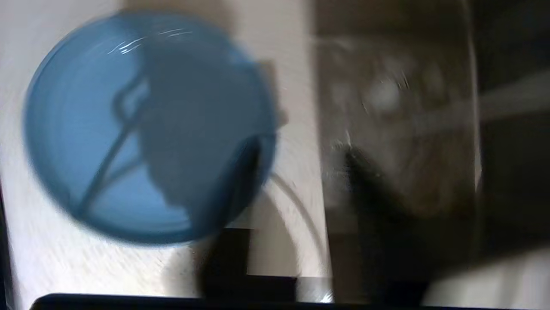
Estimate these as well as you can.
Is the separation between point [207, 63] and the camera under 60 centimetres? Answer yes or no.
yes
Camera-to-point [254, 129] range?
27.8 centimetres
Along the viewing direction, how far away is point [109, 199]?
24.0 centimetres
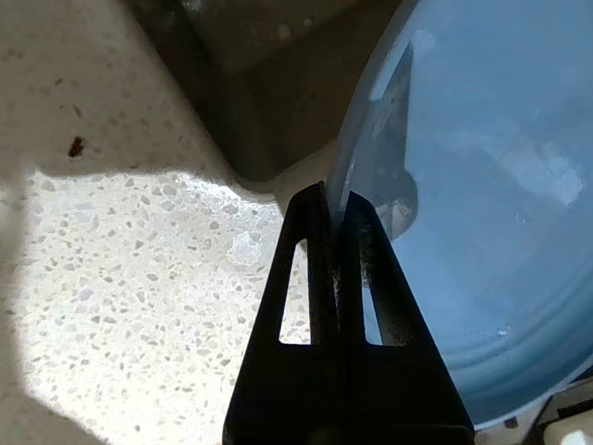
Is the separation between point [6, 1] and the camera under 6 centimetres? Answer yes or no.
no
Camera-to-point [503, 441] range?
35.1 centimetres
Along the viewing direction, how far away is point [27, 402]?
19.8 centimetres
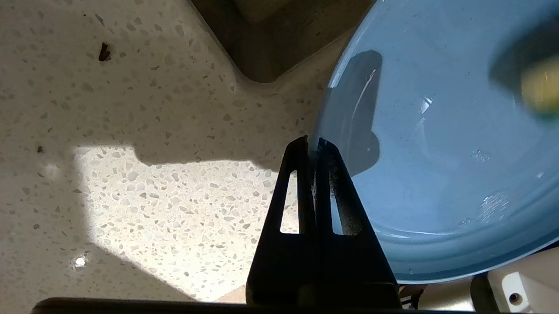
Is the separation between point [72, 145] and the camera under 9 centimetres? Answer yes or no.
no
Camera-to-point [95, 155] range?
13.9 centimetres
Along the viewing direction, how far away is point [520, 272]?
26.6 centimetres
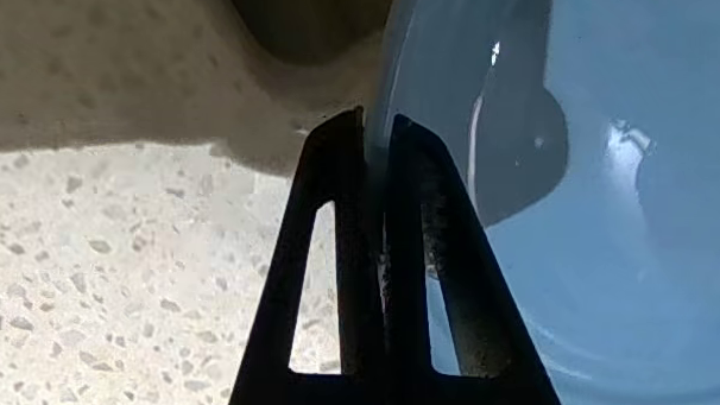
Is the separation between point [705, 279] and the camera under 30 centimetres? Answer yes or no.
yes
Camera-to-point [201, 208] range?
16.4 centimetres
Along the viewing direction, how far away is point [580, 377]?
17.9 centimetres
